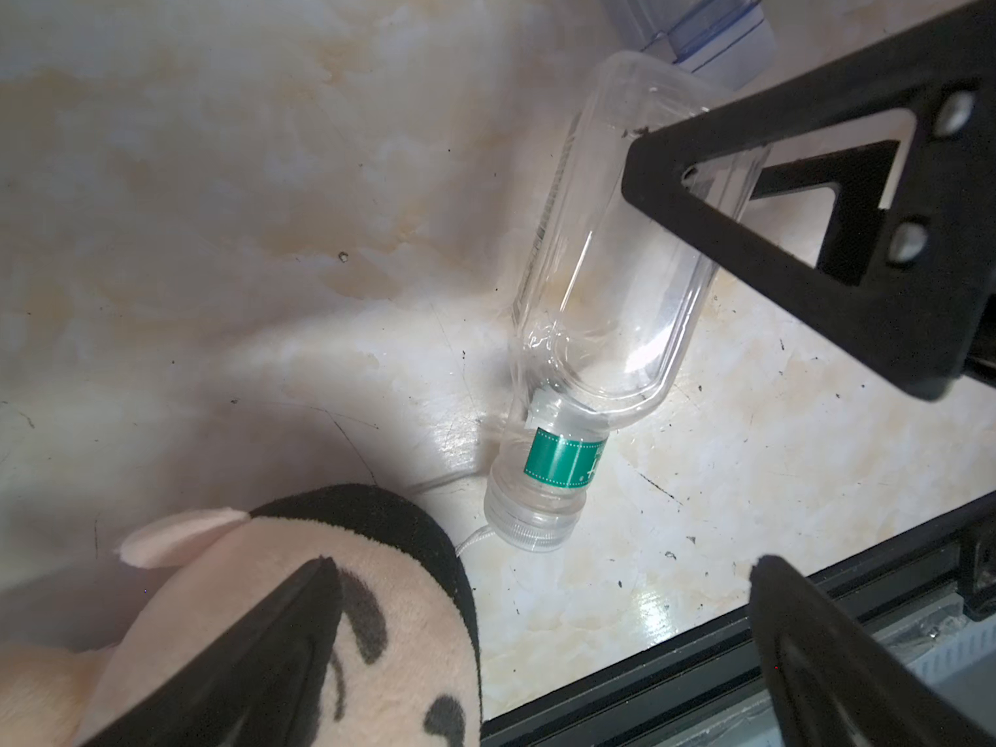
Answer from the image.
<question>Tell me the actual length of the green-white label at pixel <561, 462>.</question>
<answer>roughly 2.4cm</answer>
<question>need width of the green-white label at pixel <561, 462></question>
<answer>roughly 1.6cm</answer>
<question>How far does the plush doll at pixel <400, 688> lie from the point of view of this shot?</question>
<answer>roughly 12.2cm</answer>
